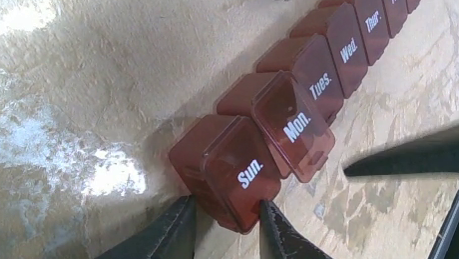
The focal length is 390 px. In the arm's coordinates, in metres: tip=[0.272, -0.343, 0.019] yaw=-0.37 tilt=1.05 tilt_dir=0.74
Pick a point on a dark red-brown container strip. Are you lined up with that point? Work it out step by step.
Dark red-brown container strip: at (334, 22)
Spot straight below the gripper: (225, 210)
Offset right in the picture ≈ 0.049 m
Offset up in the picture ≈ 0.081 m
Picture right, in the arm's axes = (cos(yaw), sin(yaw)) = (cos(-0.37), sin(-0.37)) = (0.932, -0.362)
Picture up, in the arm's axes = (-sin(yaw), cos(yaw)) = (0.362, 0.932)
Move = offset right × picture right + offset up × picture up = 0.049 × (0.932, -0.362) + 0.081 × (0.362, 0.932) = (0.075, 0.058) m
Goal = tip + move = (0.272, -0.343) + (0.075, 0.058) = (0.347, -0.285) m
Distance to move = √(0.075² + 0.058²) = 0.095 m
Lined up (within 0.02 m)? 0.095 ≥ 0.02, so no
